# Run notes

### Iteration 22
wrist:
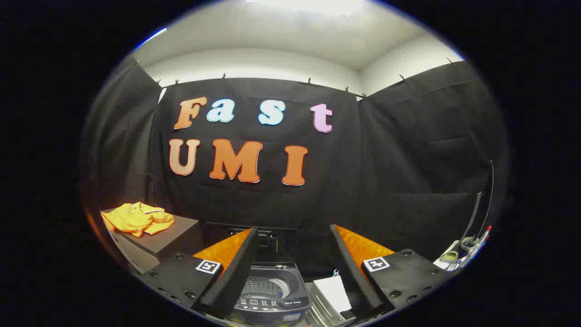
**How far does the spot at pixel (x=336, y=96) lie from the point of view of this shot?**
120.6 centimetres

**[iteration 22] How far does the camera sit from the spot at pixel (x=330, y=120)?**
115.9 centimetres


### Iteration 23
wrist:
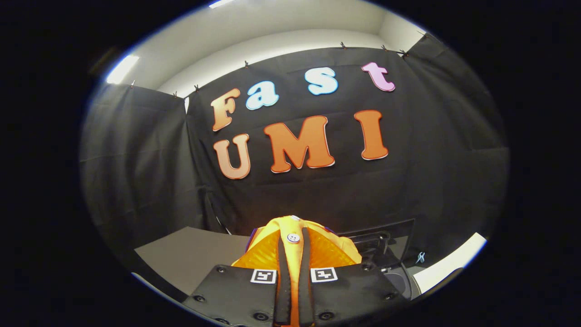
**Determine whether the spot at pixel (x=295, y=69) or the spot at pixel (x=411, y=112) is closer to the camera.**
The spot at pixel (x=411, y=112)

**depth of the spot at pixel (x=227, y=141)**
93.6 centimetres

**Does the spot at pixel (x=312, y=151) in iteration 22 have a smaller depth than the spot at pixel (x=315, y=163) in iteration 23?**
No


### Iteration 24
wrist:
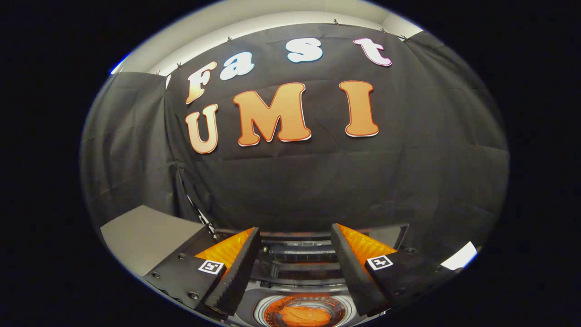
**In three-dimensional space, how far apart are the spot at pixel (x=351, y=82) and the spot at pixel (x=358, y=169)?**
49.1 centimetres

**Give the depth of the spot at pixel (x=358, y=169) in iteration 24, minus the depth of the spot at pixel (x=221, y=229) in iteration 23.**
-27.1 centimetres

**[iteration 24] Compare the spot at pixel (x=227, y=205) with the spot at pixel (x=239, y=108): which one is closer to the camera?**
The spot at pixel (x=239, y=108)

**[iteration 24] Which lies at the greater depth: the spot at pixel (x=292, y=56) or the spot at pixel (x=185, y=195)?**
The spot at pixel (x=185, y=195)

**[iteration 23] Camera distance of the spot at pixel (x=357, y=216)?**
77.3 centimetres

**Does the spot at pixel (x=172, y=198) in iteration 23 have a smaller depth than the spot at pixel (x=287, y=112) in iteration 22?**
Yes

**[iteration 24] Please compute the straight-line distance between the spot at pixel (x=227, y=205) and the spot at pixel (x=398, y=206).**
107.4 centimetres

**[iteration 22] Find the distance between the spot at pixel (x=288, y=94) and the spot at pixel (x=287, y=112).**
21.6 centimetres

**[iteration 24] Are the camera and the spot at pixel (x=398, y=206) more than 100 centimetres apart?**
No

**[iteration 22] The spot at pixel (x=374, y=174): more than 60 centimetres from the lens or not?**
Yes

